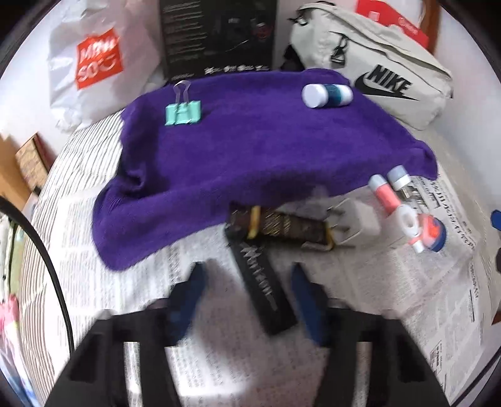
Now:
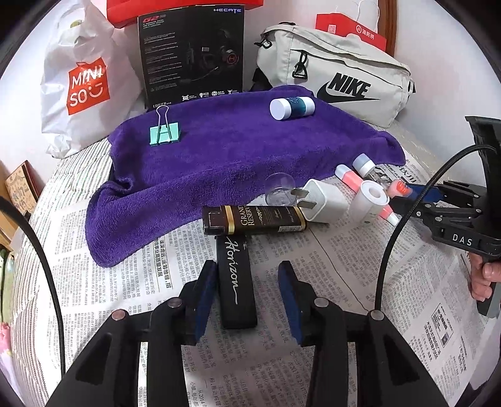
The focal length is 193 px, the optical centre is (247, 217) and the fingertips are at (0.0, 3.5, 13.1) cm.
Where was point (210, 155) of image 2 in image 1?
[234, 144]
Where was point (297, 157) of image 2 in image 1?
[336, 166]
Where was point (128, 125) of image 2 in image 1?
[142, 101]
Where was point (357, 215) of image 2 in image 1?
[385, 241]
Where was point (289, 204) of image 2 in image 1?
[320, 219]
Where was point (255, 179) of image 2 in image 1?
[285, 186]
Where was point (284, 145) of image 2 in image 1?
[317, 140]
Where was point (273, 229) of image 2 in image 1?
[296, 242]
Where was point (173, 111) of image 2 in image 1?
[194, 87]
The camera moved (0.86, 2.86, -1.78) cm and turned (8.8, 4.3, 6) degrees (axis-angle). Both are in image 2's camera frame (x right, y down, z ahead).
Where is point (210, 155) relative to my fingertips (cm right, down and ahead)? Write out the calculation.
In image 1: (234, 144)
Lens distortion: small
With the camera's turn undone = (234, 144) rotated by (-8.8, -4.3, -6) degrees = (214, 178)
Disparity in y = 178 - 155 = 23 px
Pixels from centre = 178 - 217 = -39 px
Depth = (focal length * move down - pixels from centre * move ahead) / disparity = (193 * 2.86 - (-39) * (-1.78)) / 23 = (551.98 - 69.42) / 23 = 482.56 / 23 = 21.0 cm
Right of the camera ~ -4.2 cm
Down from the camera ~ -7.2 cm
From the fingertips = (right, down, depth) - fingertips = (-4.2, -7.2, 21.0) - (0.0, 3.5, 13.1) = (-4.2, -10.7, 7.9) cm
Between the fingers? no
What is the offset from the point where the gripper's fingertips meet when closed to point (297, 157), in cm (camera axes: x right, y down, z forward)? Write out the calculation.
In image 1: (336, 166)
Lens distortion: large, but it mostly cancels out here
With the camera's turn undone = (336, 166) rotated by (-8.8, -4.3, -6) degrees = (313, 190)
Disparity in y = 190 - 157 = 33 px
Pixels from centre = 190 - 217 = -27 px
Depth = (focal length * move down - pixels from centre * move ahead) / disparity = (193 * 2.86 - (-27) * (-1.78)) / 33 = (551.98 - 48.06) / 33 = 503.92 / 33 = 15.3 cm
Right of the camera ~ 4.2 cm
Down from the camera ~ -5.0 cm
From the fingertips = (right, down, depth) - fingertips = (4.2, -5.0, 15.3) - (0.0, 3.5, 13.1) = (4.2, -8.5, 2.2) cm
Between the fingers? no
